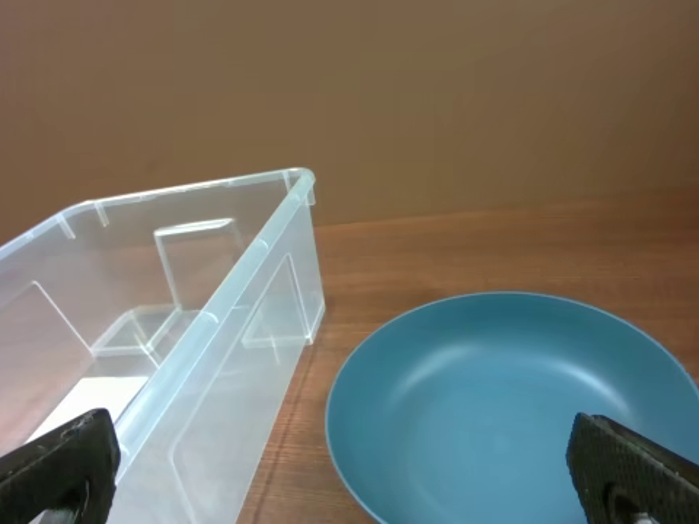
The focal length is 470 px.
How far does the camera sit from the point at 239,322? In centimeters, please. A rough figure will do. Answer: 27 centimeters, roughly.
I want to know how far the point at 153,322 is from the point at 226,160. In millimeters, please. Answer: Just about 243 millimeters.
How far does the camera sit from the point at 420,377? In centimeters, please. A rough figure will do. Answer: Approximately 34 centimeters.
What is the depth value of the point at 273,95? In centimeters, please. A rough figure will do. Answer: I'd estimate 58 centimeters.
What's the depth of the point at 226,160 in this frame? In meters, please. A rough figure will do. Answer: 0.64 meters.
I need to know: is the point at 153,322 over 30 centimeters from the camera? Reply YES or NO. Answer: YES
